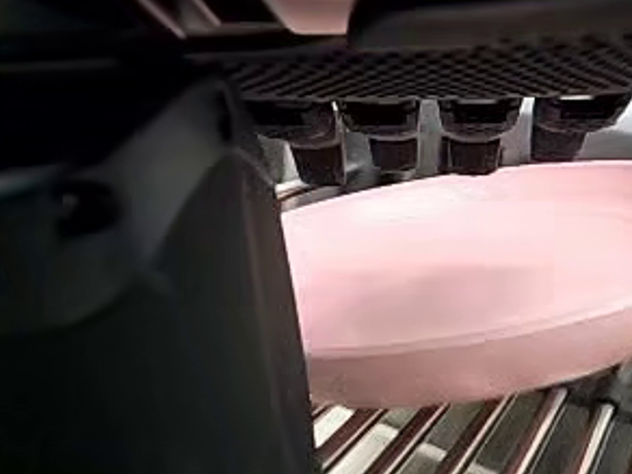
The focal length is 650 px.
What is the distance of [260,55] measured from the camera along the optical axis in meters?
0.065

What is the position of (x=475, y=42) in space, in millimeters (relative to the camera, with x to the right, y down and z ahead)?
(16, -20, 67)

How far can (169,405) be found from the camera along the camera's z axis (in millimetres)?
54

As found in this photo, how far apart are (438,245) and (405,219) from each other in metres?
0.027

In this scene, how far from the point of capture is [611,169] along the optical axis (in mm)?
245

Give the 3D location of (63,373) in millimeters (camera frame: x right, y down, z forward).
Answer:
(-18, 10, 50)

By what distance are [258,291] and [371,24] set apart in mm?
27

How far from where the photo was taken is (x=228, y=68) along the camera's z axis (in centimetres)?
6.5

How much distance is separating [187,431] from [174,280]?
1.3 cm

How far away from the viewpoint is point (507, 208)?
27.5cm

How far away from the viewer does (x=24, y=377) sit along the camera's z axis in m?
0.050

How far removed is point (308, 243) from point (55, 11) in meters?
0.238

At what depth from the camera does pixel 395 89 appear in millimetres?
80

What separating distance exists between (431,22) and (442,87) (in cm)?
2.0

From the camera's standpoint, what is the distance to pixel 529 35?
0.066 m

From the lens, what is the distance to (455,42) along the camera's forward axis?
67 mm

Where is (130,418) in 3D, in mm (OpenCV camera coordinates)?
(-14, 14, 52)
